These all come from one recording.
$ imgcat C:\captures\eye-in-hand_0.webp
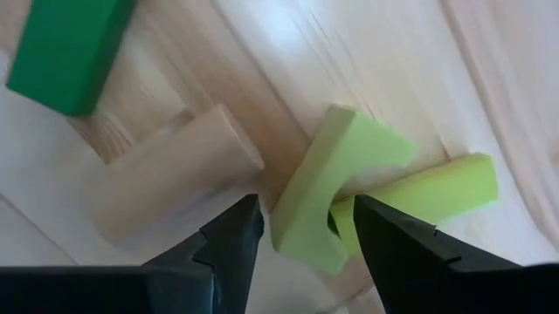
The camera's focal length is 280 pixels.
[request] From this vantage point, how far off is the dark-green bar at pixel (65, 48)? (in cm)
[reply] 9.8 cm
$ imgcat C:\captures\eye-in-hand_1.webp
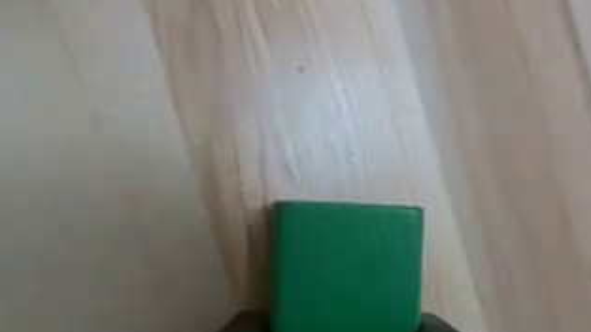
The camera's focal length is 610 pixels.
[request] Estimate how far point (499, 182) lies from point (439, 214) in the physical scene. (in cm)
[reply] 1.3 cm
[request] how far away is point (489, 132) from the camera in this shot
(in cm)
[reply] 11.6 cm
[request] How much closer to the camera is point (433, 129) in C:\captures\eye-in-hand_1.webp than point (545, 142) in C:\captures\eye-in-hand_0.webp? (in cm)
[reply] 2.1 cm
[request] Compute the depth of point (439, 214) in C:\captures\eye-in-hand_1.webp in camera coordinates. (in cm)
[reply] 11.4 cm
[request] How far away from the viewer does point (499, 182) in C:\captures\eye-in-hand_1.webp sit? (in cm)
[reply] 11.6 cm
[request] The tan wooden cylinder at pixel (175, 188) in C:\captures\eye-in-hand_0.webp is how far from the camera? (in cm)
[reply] 10.1 cm
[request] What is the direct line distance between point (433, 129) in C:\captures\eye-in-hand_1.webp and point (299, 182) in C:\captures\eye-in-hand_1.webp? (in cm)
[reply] 2.7 cm
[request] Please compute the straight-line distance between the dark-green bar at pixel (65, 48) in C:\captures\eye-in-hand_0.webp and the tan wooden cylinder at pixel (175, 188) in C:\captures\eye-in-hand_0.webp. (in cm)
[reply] 6.2 cm
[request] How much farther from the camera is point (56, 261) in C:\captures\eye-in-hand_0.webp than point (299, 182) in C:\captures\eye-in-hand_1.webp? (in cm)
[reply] 2.2 cm
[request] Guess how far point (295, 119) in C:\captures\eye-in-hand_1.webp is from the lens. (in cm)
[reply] 11.1 cm
